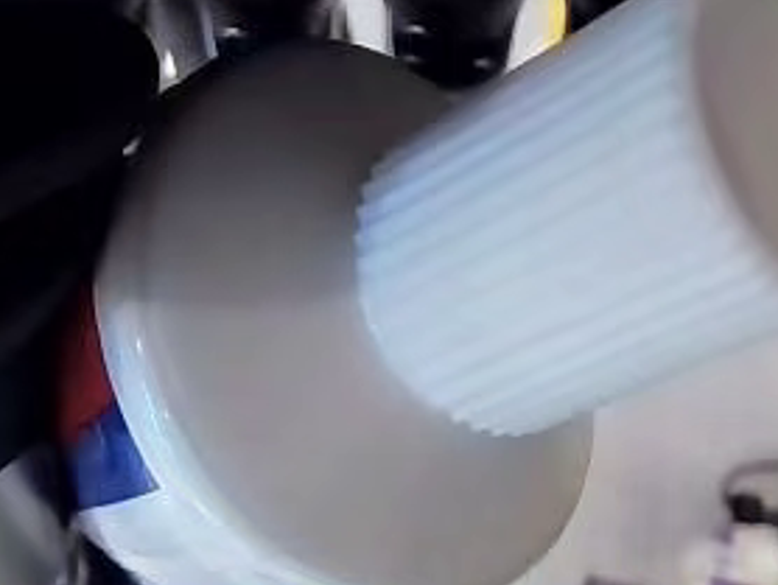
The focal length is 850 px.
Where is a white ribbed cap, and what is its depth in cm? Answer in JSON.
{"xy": [619, 197], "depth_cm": 6.8}
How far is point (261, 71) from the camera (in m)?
0.080
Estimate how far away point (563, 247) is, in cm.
7.2
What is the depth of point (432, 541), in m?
0.086
